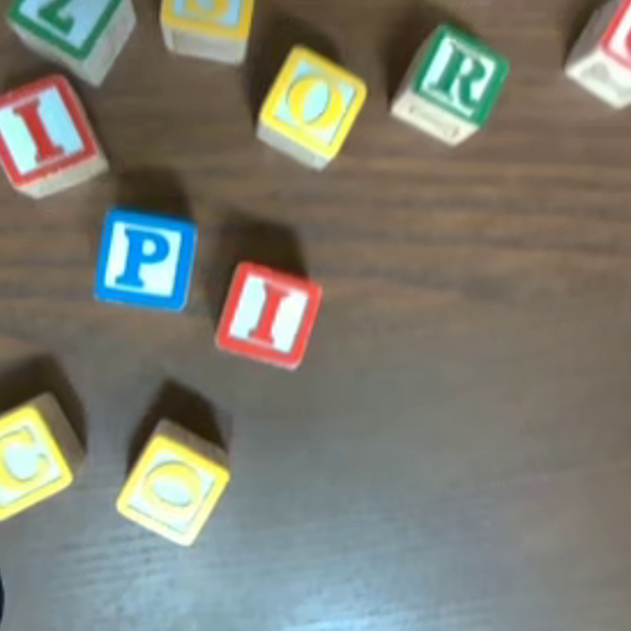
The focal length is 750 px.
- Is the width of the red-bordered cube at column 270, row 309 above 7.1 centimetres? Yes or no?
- no
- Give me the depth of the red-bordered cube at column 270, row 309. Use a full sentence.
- The red-bordered cube at column 270, row 309 has a depth from the camera of 25.9 centimetres.
